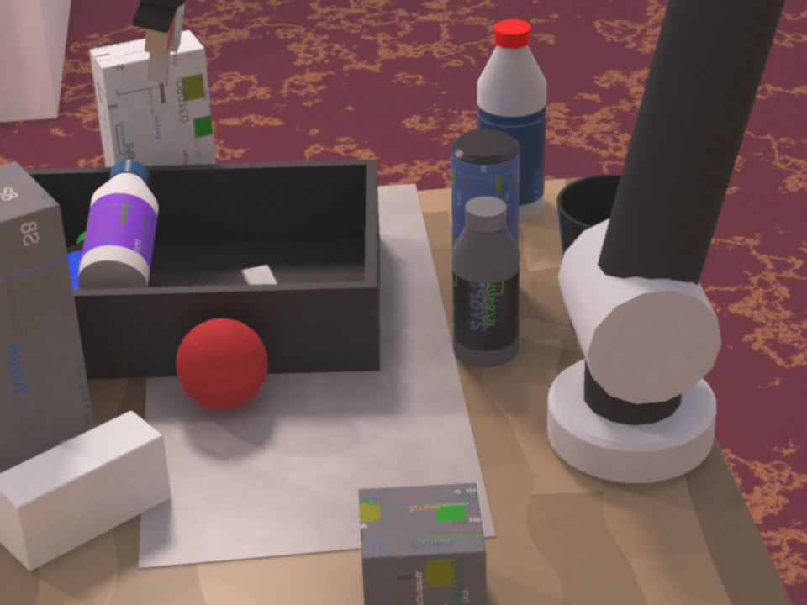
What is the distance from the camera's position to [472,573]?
1003 millimetres

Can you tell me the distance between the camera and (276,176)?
4.587 feet

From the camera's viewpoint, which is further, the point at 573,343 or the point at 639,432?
the point at 573,343

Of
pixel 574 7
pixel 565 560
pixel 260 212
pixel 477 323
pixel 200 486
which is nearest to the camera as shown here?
pixel 565 560

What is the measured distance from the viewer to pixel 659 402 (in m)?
1.145

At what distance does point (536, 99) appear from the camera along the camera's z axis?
1.404m

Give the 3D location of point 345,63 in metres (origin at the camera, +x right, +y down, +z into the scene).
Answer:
(-0.115, -0.477, 3.355)

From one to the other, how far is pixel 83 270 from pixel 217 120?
1930 mm

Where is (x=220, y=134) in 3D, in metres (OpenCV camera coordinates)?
(-0.338, -0.310, 3.106)

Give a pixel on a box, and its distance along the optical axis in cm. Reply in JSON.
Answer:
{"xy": [422, 545], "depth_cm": 100.1}

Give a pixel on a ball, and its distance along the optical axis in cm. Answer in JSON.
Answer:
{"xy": [221, 364], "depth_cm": 119.4}

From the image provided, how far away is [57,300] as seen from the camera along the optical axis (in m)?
1.136

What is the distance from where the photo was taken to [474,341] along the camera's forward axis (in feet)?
4.143

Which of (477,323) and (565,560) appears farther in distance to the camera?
(477,323)

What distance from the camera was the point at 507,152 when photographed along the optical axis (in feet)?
4.205

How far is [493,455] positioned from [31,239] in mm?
351

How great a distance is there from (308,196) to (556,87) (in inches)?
74.51

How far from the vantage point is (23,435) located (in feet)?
3.841

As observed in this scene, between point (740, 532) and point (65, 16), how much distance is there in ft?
8.761
